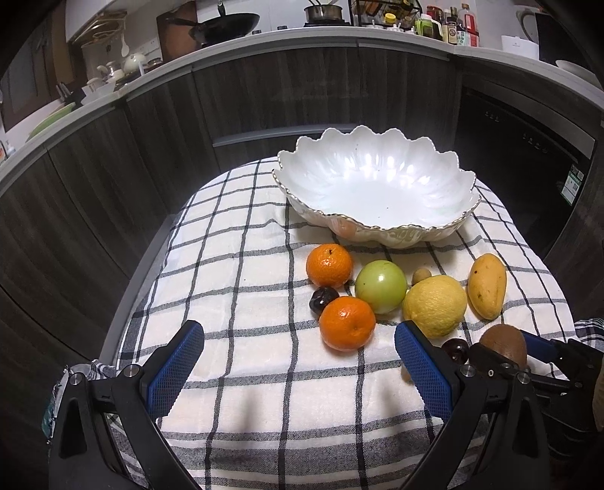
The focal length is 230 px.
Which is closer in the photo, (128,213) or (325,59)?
(325,59)

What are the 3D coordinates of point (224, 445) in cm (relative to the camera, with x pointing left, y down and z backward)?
(6.1, 15.5, -13.6)

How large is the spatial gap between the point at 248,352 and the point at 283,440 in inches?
3.46

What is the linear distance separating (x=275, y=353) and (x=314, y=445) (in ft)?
0.296

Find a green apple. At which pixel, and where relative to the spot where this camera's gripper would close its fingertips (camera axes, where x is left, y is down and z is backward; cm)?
[381, 287], offset (-7.1, -0.9, -5.8)

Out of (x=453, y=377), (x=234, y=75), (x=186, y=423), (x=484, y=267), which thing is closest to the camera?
(x=453, y=377)

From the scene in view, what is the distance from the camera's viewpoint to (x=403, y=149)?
1.177 feet

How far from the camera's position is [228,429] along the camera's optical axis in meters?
0.147

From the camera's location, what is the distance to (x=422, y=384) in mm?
74

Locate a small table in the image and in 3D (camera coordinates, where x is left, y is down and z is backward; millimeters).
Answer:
(195, 276), at (129, 25, -268)

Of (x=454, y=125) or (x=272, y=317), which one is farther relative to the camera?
(x=454, y=125)

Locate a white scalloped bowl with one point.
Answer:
[378,196]

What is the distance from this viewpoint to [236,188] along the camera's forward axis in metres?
0.402

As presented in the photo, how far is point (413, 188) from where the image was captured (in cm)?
33.9

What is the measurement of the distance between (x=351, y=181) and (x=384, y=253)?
0.522ft

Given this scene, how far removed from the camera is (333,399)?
16.1 cm

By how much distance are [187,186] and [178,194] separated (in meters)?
0.078

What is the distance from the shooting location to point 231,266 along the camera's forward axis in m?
0.274

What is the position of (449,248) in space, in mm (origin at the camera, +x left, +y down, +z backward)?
(-193, -10, -254)

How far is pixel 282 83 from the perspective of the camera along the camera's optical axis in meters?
0.653
